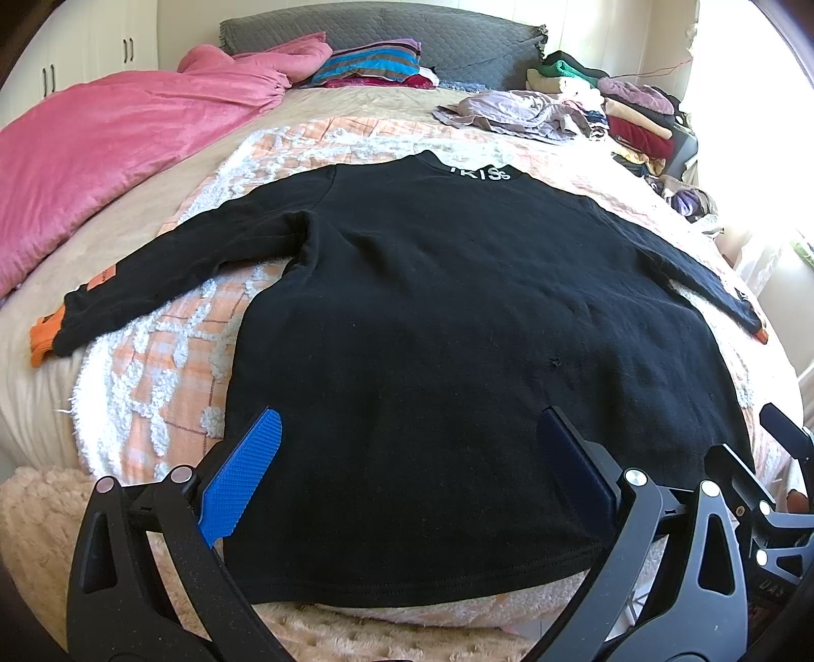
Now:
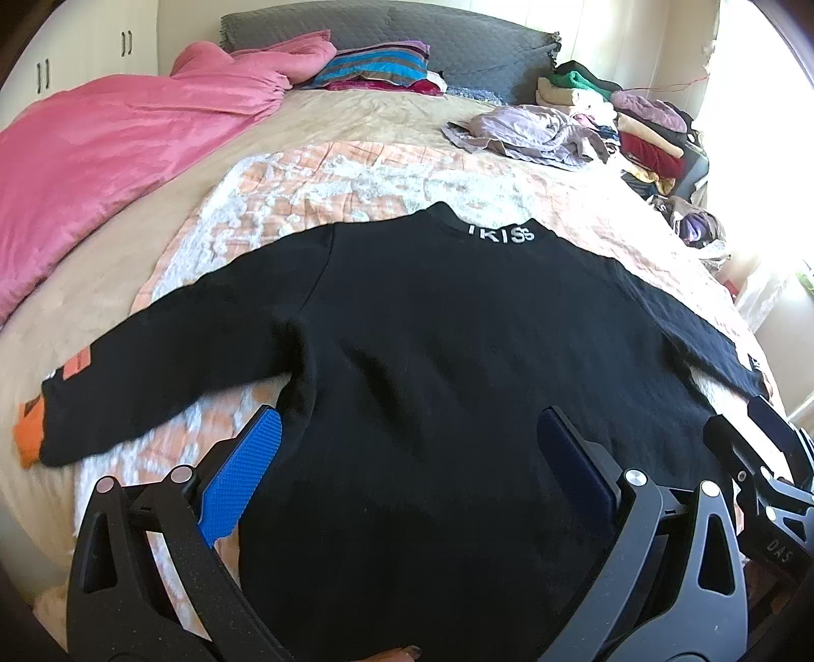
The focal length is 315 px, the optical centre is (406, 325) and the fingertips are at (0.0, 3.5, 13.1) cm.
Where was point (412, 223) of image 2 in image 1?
[402, 164]
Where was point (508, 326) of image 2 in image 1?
[484, 228]
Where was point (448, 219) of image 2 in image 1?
[433, 162]
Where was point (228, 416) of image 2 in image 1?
[241, 284]
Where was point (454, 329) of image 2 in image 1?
[435, 226]
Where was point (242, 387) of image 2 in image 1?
[254, 265]
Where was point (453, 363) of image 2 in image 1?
[435, 246]
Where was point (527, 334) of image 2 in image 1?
[501, 234]
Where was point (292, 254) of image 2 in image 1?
[300, 184]
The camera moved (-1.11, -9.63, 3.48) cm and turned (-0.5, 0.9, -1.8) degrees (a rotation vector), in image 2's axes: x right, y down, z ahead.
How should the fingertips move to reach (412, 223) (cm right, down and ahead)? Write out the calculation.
Same point in image 1: (402, 164)
Lens distortion: too large to triangulate
Estimated depth: about 32.1 cm
Right of the camera: about 0.7 cm
Down from the camera: about -10.7 cm
From the fingertips = (right, down, depth) - fingertips = (0.7, -10.7, 32.1) - (0.0, 3.5, 13.1) = (0.7, -14.2, 19.0) cm
Between the fingers? no
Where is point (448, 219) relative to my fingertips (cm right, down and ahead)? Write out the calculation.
Same point in image 1: (433, 162)
Lens distortion: too large to triangulate
Estimated depth: about 33.3 cm
Right of the camera: about 4.8 cm
Down from the camera: about -11.7 cm
From the fingertips = (right, down, depth) - fingertips = (4.8, -11.7, 33.3) - (0.0, 3.5, 13.1) = (4.8, -15.2, 20.2) cm
Between the fingers? no
